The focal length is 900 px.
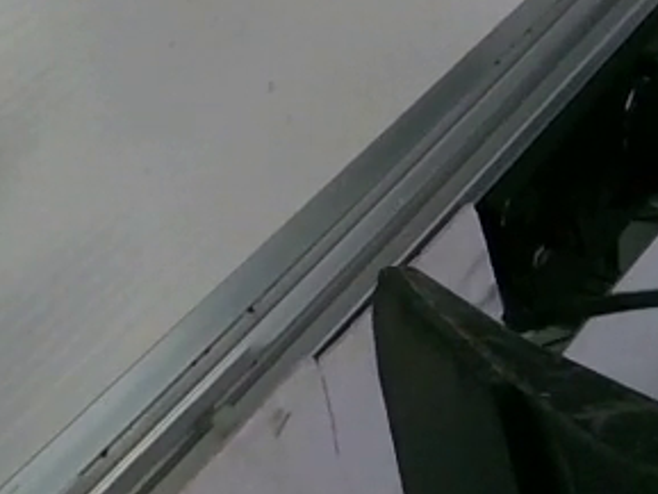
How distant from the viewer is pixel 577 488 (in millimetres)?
78

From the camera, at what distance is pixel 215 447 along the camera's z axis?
274 mm

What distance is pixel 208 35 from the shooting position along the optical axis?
0.238 m

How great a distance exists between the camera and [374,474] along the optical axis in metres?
0.337

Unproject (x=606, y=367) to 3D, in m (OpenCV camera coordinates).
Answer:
(0.130, 0.056, 0.457)

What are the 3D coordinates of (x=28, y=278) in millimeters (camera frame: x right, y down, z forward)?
(-74, 8, 214)

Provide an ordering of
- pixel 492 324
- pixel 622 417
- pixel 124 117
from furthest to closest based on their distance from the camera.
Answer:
pixel 124 117 → pixel 492 324 → pixel 622 417

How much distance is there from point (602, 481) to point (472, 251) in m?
0.279

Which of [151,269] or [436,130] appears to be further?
[436,130]

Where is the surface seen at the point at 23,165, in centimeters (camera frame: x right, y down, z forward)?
(-7.3, -1.9, 20.5)

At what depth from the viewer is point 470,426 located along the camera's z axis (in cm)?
10.4

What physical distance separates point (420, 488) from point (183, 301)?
138 mm

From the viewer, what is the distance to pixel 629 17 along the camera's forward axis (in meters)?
0.398

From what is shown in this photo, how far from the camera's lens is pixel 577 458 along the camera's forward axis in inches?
3.08

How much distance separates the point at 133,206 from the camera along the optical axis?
0.232m

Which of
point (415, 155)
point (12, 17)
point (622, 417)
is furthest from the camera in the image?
point (415, 155)

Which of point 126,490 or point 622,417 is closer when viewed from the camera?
point 622,417

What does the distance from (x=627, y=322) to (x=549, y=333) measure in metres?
0.072

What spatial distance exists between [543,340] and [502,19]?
14.6cm

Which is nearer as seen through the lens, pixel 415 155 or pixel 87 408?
pixel 87 408

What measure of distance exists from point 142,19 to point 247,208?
2.62 inches

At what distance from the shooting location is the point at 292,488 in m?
0.305

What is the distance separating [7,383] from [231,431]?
0.082 metres
